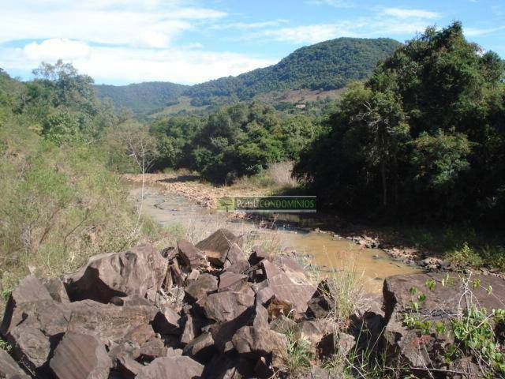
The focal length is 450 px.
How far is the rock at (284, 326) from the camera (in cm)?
360.4
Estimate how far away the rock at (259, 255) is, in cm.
535.9
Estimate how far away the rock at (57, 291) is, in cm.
465.6
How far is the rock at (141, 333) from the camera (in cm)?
413.7
